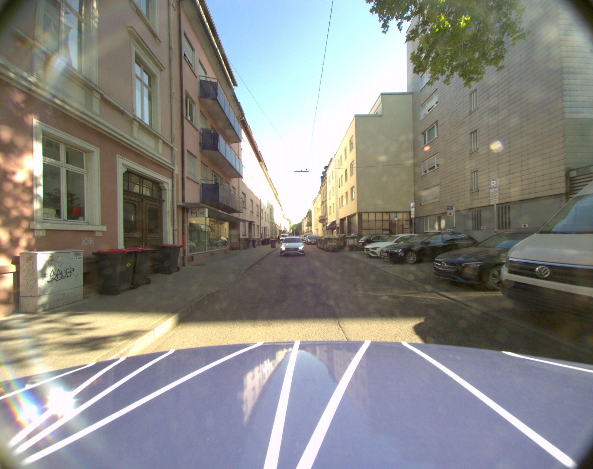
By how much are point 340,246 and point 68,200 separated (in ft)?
60.1

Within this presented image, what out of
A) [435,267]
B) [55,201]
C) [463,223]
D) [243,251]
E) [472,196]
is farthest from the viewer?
[243,251]

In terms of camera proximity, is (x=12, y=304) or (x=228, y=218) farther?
(x=228, y=218)

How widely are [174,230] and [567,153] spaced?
17.8 m

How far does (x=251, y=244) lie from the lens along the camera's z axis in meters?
22.1

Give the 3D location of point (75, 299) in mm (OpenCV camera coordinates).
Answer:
(-4645, 1296, 4347)

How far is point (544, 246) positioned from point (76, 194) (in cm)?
984

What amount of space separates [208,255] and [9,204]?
8.46 m

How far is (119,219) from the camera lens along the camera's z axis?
19.5ft

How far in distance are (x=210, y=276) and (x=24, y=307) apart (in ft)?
15.7

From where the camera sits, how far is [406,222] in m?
22.0

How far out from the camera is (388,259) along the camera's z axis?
35.3ft

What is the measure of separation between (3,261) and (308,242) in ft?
102

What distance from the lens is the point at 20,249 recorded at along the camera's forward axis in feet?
12.5

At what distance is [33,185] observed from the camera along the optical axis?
4.00m

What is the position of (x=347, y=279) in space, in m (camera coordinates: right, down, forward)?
(1.87, 1.58, 7.82)

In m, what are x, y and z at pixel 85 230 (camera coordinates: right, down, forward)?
(-5.20, -0.16, 5.11)

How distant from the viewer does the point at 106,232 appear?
5.54 m

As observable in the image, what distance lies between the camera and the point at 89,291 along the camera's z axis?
5.00m

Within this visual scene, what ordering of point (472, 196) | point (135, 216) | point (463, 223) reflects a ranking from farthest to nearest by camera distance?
point (463, 223), point (472, 196), point (135, 216)

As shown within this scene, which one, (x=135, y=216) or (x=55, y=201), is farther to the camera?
(x=135, y=216)

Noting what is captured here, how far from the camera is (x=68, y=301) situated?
4234 mm
